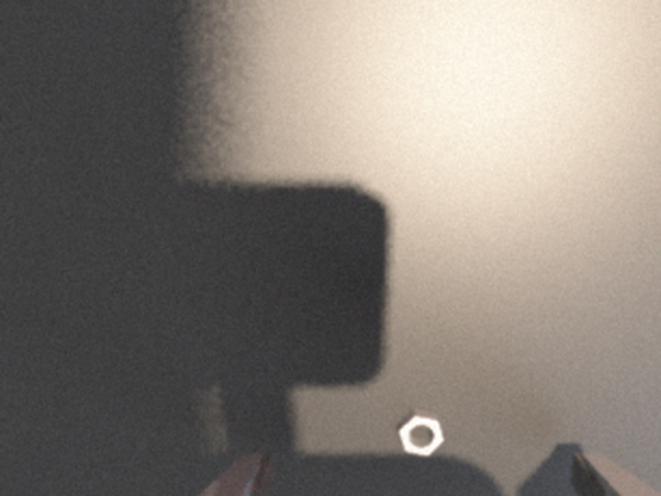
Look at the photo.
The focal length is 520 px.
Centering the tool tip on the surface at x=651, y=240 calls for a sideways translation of 5.3 centimeters to the right.
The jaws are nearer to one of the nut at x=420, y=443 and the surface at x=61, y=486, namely the nut at x=420, y=443.
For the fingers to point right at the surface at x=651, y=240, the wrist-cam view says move up.
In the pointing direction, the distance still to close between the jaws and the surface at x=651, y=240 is 0.9 centimeters.
